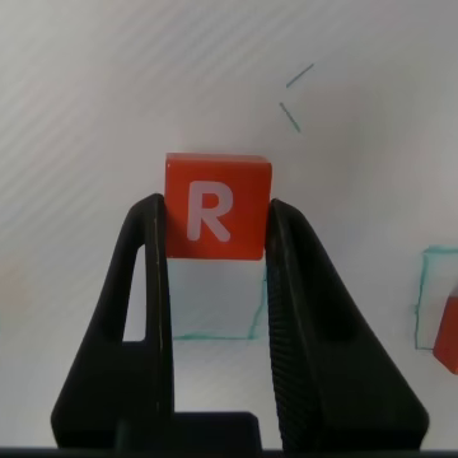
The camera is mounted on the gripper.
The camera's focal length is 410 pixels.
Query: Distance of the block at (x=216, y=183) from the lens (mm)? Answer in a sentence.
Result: The block at (x=216, y=183) appears at a camera distance of 117 mm.
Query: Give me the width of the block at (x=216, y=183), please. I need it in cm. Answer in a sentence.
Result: For the block at (x=216, y=183), the width is 3.0 cm.
